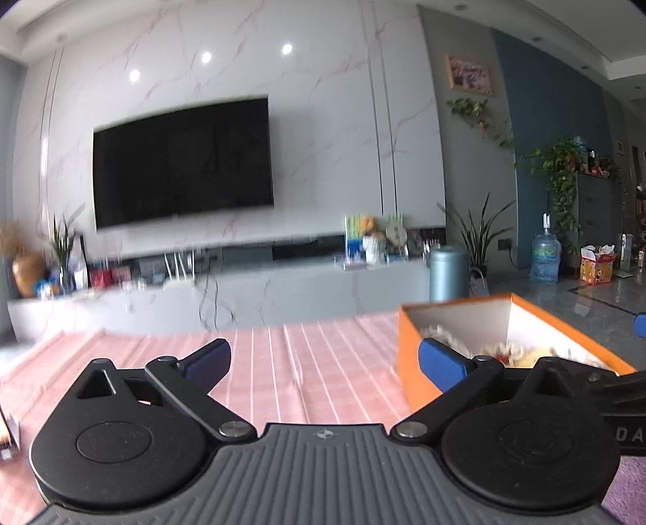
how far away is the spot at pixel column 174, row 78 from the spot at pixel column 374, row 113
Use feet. 4.5 ft
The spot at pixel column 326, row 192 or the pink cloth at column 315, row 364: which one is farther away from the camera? the spot at pixel column 326, row 192
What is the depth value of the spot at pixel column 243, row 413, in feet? 1.2 ft
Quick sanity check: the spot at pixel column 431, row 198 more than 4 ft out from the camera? yes
